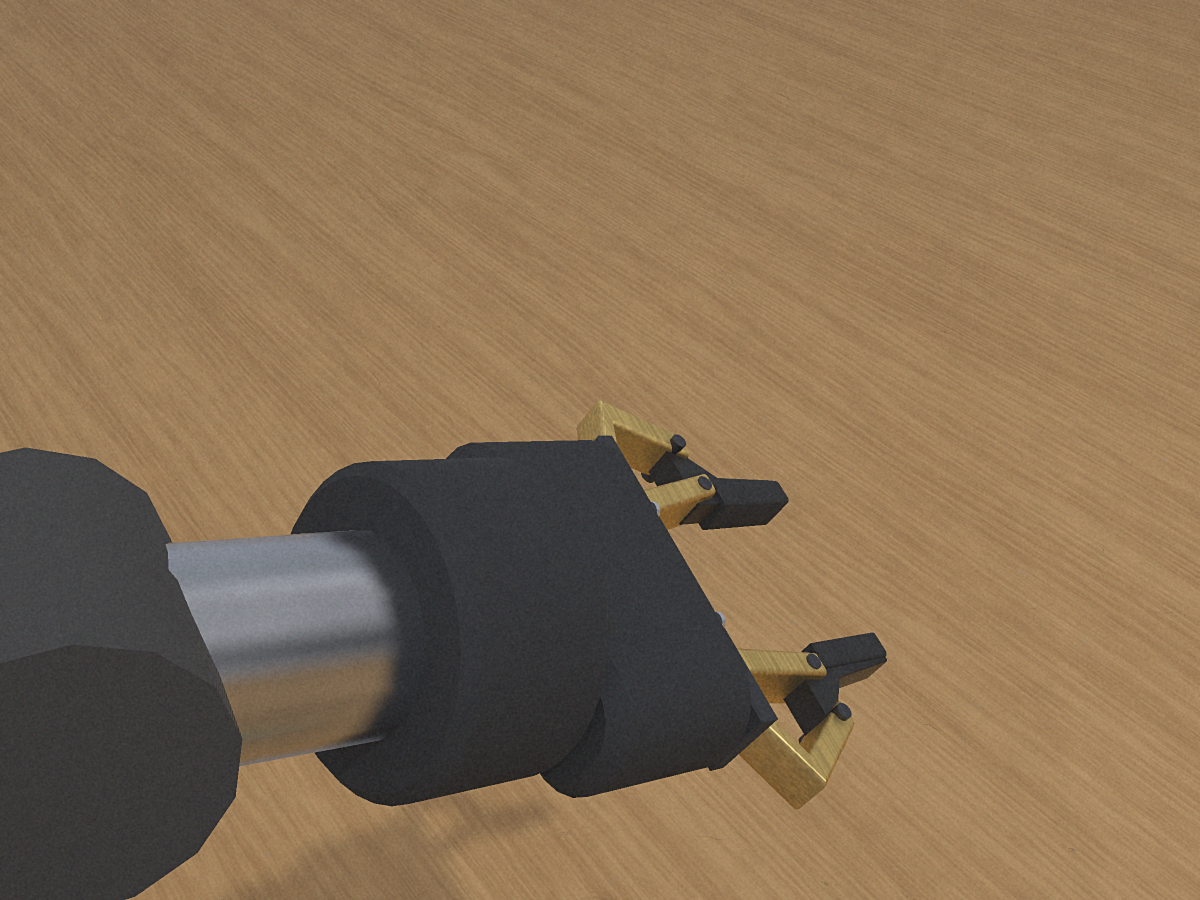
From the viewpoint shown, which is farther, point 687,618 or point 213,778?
point 687,618

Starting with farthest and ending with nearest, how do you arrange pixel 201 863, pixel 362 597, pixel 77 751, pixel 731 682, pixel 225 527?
pixel 225 527 > pixel 201 863 > pixel 731 682 > pixel 362 597 > pixel 77 751

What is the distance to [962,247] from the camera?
4.608 ft

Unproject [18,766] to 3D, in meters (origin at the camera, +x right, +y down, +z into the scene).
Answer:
(-0.094, 0.051, 0.245)

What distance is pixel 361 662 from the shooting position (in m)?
0.298

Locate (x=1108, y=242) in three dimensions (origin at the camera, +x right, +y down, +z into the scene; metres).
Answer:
(0.473, -0.193, 1.415)

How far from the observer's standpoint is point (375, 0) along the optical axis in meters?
2.083

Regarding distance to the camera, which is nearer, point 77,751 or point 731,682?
point 77,751

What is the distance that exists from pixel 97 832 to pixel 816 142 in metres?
1.463

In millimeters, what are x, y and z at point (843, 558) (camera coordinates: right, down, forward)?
(159, 71, 993)

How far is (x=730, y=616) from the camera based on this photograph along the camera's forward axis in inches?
37.06

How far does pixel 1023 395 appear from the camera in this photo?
3.851 ft

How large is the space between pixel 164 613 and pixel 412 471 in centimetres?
7.2

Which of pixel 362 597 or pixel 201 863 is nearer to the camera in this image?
pixel 362 597

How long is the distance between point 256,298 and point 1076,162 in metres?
0.856

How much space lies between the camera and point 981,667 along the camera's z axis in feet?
2.956

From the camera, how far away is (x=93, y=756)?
0.250m

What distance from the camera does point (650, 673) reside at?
0.338m

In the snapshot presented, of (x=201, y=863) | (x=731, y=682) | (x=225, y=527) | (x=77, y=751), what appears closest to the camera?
(x=77, y=751)

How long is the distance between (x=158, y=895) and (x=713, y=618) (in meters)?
0.495

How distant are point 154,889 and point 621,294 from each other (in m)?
0.708

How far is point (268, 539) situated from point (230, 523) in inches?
29.34

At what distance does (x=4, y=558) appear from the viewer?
25.7 centimetres
